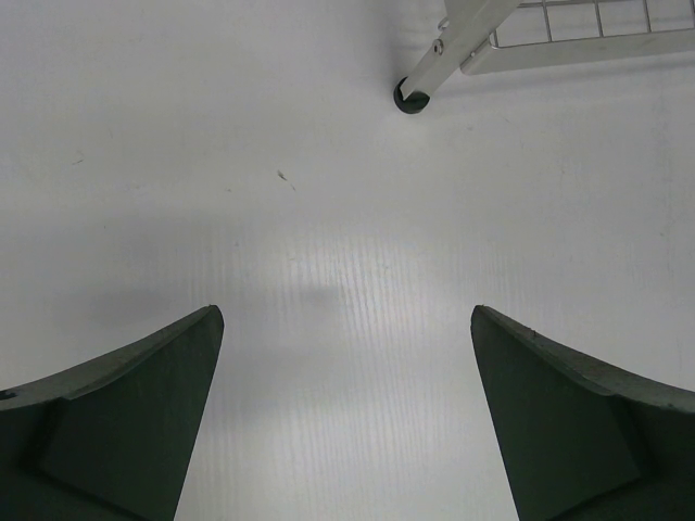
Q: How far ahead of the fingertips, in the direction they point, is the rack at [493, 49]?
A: Around 5.5 inches.
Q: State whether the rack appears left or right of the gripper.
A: Right.
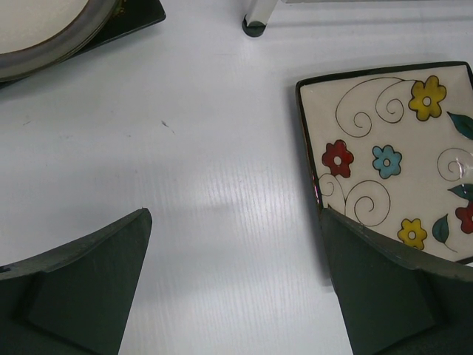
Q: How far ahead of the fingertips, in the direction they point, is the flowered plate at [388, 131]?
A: Around 5.9 inches.
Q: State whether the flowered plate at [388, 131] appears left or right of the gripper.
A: Right.
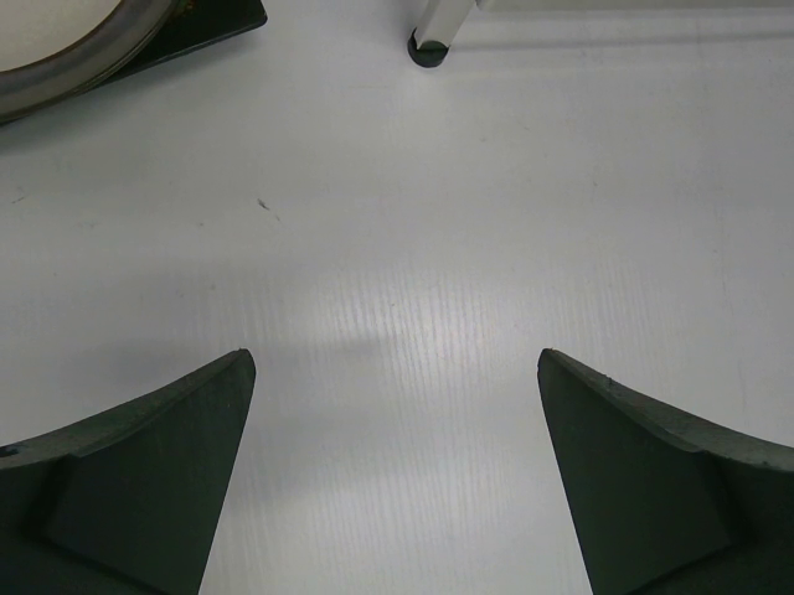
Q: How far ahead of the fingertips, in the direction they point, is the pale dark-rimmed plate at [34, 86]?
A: Around 4.7 inches.
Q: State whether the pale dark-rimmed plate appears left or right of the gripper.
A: Left.
